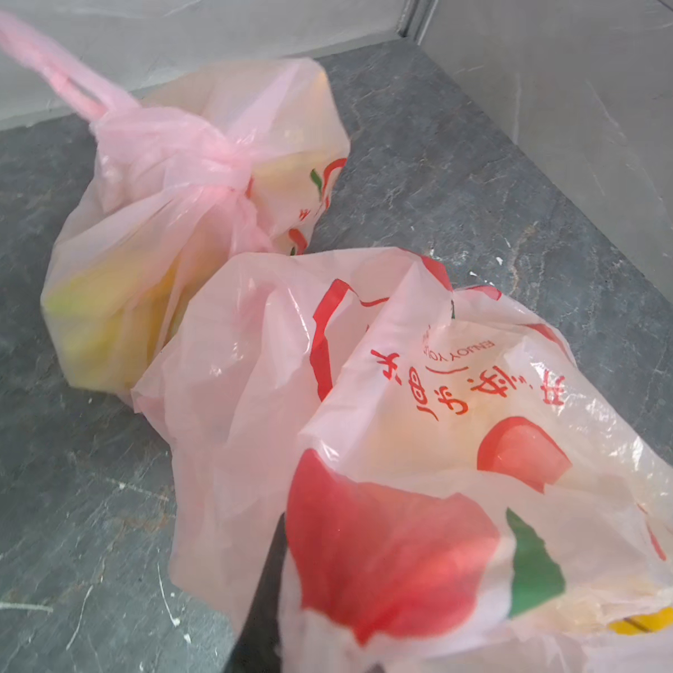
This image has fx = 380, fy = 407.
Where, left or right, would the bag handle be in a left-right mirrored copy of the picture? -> right
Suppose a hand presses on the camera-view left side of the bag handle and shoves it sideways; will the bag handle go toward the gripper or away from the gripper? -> toward the gripper
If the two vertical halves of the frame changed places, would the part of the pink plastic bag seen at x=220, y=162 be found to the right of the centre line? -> yes
